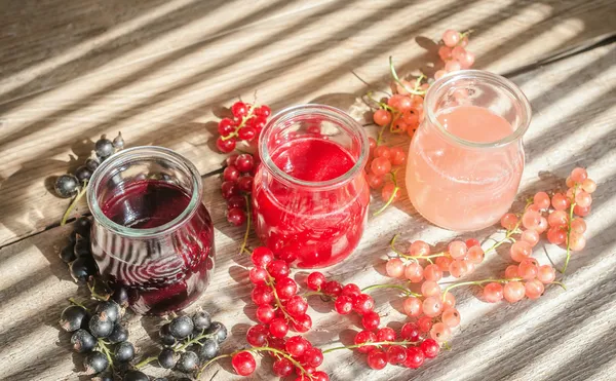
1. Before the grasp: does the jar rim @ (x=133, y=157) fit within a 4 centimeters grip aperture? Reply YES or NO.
NO
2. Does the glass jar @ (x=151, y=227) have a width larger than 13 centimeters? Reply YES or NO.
NO
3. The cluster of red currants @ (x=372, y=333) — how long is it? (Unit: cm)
7.5 centimeters
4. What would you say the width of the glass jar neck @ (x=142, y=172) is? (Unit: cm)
5.8 centimeters
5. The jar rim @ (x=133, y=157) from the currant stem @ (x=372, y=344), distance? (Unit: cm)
15.6 centimeters
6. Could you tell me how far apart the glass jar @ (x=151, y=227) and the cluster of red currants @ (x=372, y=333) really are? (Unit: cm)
12.8 centimeters
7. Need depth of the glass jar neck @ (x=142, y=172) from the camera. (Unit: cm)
60.7 centimeters
